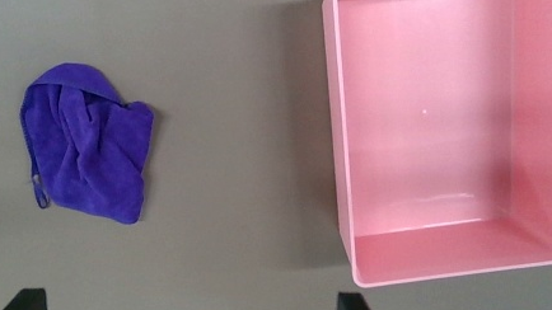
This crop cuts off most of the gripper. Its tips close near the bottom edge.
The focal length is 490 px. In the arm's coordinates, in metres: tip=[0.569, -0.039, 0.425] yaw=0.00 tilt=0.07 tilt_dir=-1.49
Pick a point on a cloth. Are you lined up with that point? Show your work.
Cloth: pixel (87, 136)
Going straight down, the gripper lands at: (214, 105)
Offset right in the picture ~ -0.141 m
Offset up in the picture ~ -0.027 m
Picture right, in the arm's axes = (cos(yaw), sin(yaw)) = (cos(0.00), sin(0.00)) = (1.000, 0.000)
Picture up, in the arm's axes = (-sin(yaw), cos(yaw)) = (0.000, 1.000)
Move = offset right * picture right + offset up * picture up = -0.141 * (1.000, 0.000) + (-0.027) * (0.000, 1.000) = (-0.141, -0.027) m
Goal = tip + move = (0.569, -0.039) + (-0.141, -0.027) = (0.428, -0.066) m
Length of the move = sqrt((-0.141)**2 + (-0.027)**2) = 0.144 m
Lined up (within 0.02 m)? 0.144 >= 0.02, so no
